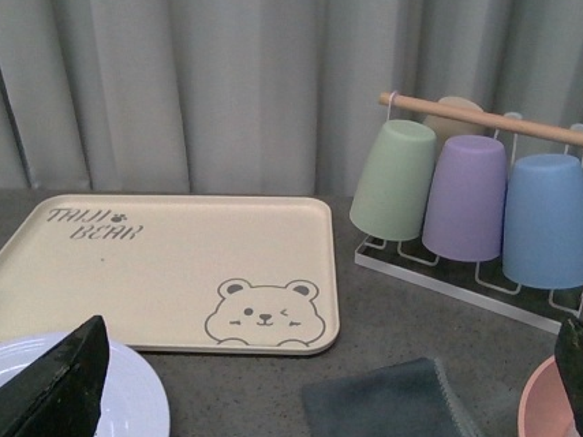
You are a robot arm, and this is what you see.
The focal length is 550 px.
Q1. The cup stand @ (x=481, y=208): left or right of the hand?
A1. Right for the cup stand @ (x=481, y=208).

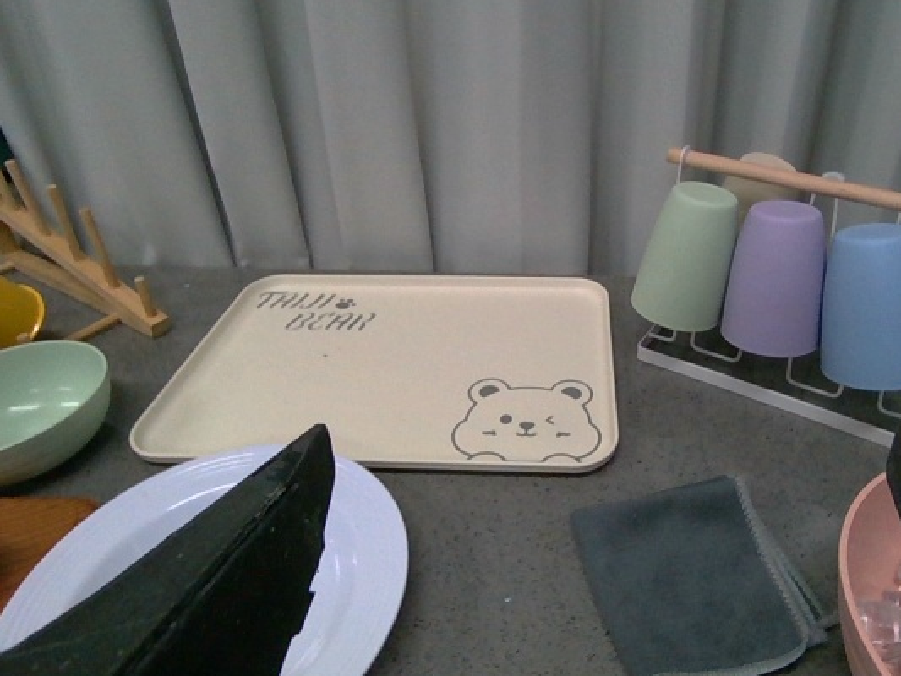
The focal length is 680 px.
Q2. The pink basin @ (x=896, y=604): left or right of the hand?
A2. Right for the pink basin.

